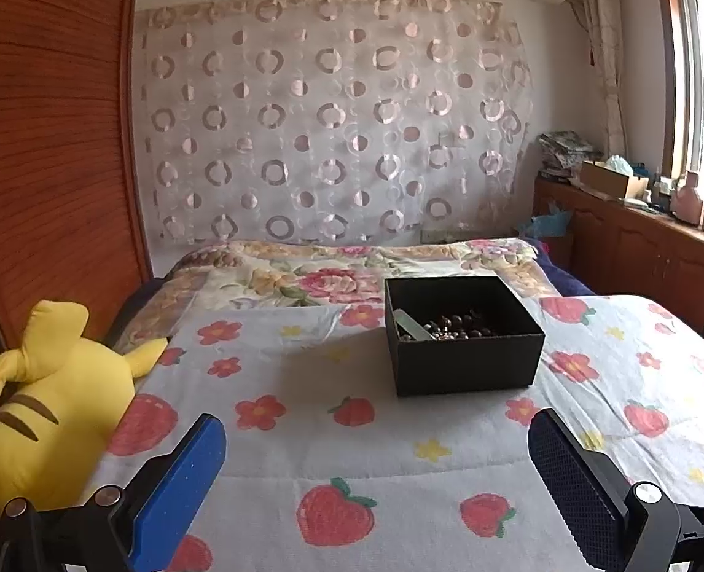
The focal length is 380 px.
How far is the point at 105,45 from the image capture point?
2.597 ft

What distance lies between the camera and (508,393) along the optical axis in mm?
305

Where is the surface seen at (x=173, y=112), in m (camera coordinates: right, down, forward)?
(-1.024, -0.992, 1.821)

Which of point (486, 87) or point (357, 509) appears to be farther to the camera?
point (486, 87)

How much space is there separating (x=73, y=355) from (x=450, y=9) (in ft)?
7.630

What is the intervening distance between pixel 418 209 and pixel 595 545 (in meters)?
2.221

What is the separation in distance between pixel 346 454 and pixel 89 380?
49.1 centimetres

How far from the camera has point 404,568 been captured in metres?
0.168

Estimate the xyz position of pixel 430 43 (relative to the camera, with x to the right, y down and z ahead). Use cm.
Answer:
(41.5, -138.2, 179.4)

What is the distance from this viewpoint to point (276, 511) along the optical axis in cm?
20.8

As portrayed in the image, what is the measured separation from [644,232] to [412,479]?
1.671m

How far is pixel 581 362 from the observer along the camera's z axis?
336 millimetres

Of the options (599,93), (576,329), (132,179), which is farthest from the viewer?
(599,93)

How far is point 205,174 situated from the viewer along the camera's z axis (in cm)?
199.1

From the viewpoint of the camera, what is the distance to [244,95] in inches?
72.53

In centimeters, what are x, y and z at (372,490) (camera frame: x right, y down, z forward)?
(1.2, 13.4, 22.3)

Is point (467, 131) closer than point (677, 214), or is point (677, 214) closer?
point (677, 214)

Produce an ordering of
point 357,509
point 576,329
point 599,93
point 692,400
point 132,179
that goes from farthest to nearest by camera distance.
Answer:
1. point 599,93
2. point 132,179
3. point 576,329
4. point 692,400
5. point 357,509

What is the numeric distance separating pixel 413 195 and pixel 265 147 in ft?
2.916

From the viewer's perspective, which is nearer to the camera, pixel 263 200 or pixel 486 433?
pixel 486 433

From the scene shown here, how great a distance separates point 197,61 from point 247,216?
0.985 metres

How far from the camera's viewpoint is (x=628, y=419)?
252 mm

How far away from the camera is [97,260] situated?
0.911m
